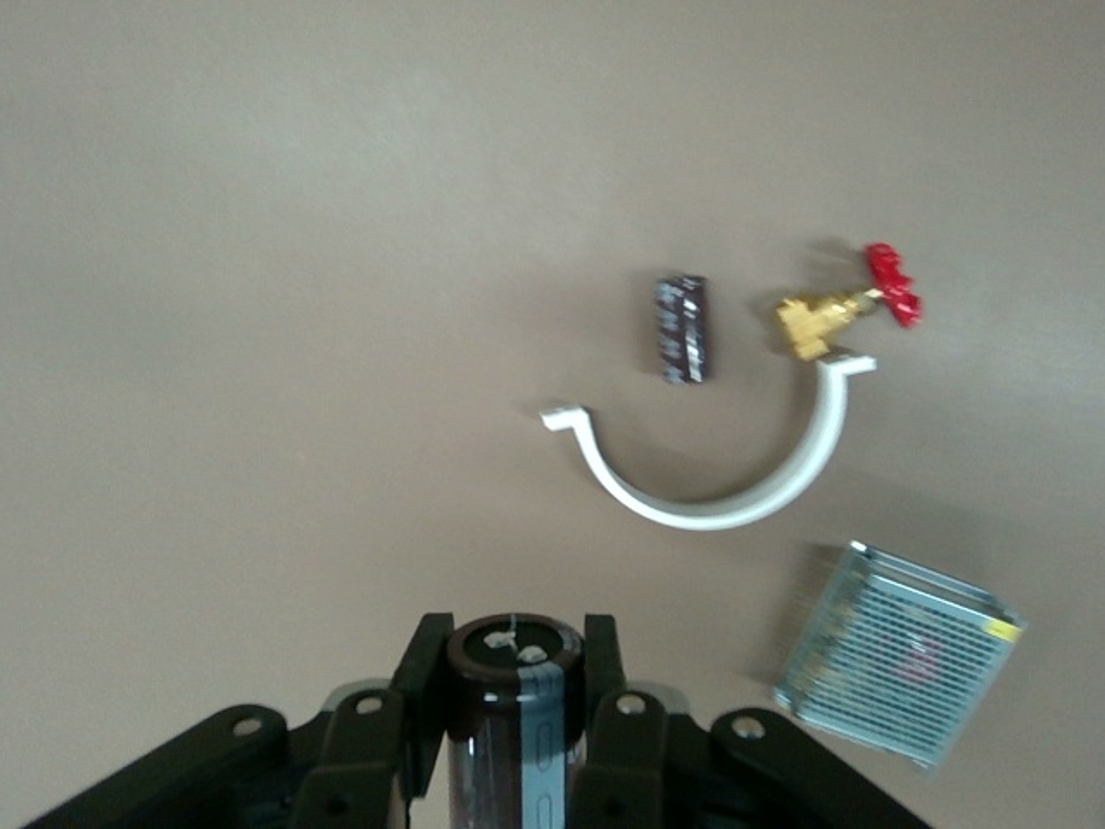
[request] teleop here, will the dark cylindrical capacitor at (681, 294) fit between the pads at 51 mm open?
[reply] Yes
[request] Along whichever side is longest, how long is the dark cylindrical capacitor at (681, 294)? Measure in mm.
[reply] 62
